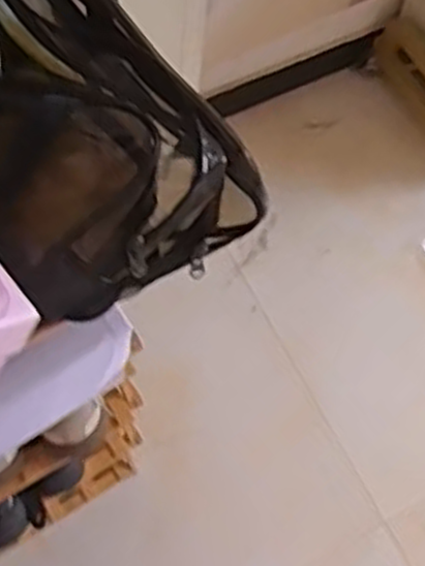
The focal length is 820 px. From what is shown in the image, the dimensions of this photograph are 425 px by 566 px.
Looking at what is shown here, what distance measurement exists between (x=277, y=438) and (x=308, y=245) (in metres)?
0.354

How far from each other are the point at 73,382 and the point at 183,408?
73.9 centimetres

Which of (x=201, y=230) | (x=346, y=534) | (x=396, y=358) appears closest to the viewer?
(x=201, y=230)

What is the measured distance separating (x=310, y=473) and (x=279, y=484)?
52 millimetres

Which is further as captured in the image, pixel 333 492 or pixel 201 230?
pixel 333 492

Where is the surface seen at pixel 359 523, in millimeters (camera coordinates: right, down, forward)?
(225, 362, 1368)

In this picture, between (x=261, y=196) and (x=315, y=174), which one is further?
(x=315, y=174)

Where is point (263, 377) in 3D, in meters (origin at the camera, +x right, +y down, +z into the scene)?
(0.085, 0.154, 1.445)

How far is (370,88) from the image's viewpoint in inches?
64.68

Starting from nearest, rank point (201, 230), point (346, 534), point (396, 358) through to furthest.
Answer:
point (201, 230)
point (346, 534)
point (396, 358)

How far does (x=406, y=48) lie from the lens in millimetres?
1574

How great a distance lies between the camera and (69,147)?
55.7 cm

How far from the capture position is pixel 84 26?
592 mm

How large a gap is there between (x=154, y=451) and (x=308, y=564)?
0.286 m

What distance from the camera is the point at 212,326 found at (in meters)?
1.485

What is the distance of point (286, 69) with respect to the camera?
61.20 inches

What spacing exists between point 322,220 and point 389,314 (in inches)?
8.11

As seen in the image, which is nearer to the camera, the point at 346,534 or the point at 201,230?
the point at 201,230

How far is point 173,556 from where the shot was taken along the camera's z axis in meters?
1.340

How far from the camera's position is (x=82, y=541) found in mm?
1335

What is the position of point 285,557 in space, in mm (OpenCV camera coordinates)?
(110, 409, 1353)

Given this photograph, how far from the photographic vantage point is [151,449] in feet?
4.572

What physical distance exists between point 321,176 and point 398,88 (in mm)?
251
